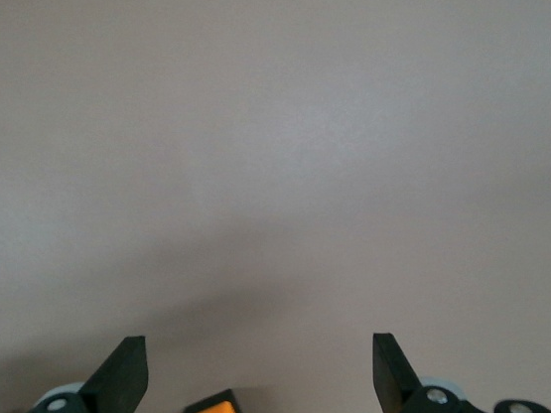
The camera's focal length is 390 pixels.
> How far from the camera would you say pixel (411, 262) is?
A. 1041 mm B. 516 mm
B. 516 mm
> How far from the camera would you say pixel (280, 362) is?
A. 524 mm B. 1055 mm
A. 524 mm
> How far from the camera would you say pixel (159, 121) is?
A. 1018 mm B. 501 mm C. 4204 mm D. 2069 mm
B. 501 mm
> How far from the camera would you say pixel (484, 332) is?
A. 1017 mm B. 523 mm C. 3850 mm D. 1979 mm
B. 523 mm
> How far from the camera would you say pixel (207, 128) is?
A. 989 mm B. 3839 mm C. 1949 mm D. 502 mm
D. 502 mm
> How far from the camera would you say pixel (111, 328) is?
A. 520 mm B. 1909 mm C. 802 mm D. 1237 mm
A. 520 mm
